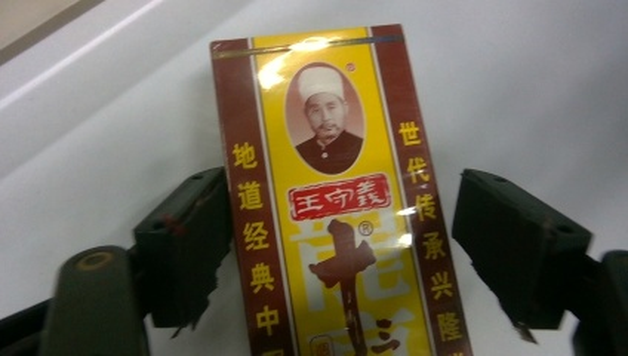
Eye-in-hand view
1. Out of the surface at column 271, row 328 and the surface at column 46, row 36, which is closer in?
The surface at column 271, row 328.
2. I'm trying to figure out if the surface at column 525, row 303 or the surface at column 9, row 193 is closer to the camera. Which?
The surface at column 525, row 303.
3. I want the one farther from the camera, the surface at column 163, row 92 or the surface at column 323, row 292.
The surface at column 163, row 92.
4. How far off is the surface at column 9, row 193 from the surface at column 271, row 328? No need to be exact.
Approx. 10 cm.
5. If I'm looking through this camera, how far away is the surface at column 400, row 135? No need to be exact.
Approx. 9 cm.
